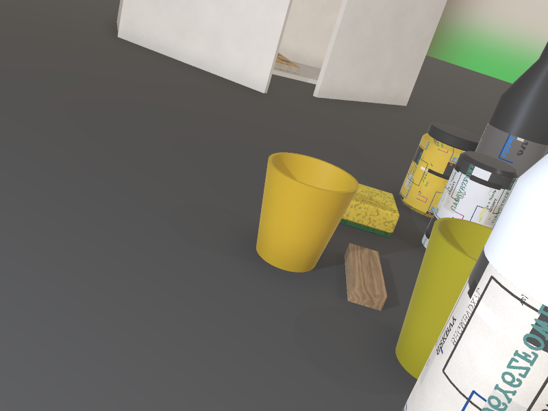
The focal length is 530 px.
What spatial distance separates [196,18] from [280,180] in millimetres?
867

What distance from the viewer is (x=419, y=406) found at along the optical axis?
264 millimetres

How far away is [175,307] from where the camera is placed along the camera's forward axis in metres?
0.389

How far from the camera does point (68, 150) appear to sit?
1.953 feet

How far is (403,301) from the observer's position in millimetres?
497

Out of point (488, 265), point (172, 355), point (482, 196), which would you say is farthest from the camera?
point (482, 196)

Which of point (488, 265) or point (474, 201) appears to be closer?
point (488, 265)

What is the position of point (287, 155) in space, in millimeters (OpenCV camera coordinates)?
(13, -49, 507)

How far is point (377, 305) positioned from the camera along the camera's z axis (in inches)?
18.38

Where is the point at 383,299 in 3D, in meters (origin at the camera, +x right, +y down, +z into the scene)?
(0.097, 0.082, 0.464)

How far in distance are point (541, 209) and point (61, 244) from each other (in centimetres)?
35.0

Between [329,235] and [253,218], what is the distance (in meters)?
0.116

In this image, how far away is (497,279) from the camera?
0.743 feet

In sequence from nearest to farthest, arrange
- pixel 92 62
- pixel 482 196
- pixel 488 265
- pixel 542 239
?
pixel 542 239 → pixel 488 265 → pixel 482 196 → pixel 92 62

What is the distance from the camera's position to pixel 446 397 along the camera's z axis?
0.807 feet

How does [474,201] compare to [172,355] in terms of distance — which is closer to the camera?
[172,355]

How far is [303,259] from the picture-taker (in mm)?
482

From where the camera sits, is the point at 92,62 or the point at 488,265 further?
the point at 92,62

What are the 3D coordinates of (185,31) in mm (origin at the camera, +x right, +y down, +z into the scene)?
(-205, -403, 1217)

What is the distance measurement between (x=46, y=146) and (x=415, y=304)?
1.423 ft

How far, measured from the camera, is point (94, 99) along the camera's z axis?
2.603 feet

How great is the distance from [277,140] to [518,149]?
0.380m
